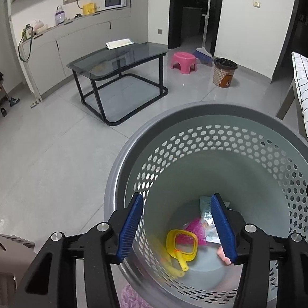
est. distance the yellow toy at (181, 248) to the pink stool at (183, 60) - 183 cm.
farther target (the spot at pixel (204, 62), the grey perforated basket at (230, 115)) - The spot at pixel (204, 62).
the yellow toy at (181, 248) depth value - 31 cm.
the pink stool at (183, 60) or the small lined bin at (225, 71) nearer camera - The small lined bin.
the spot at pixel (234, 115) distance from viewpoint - 21 cm.
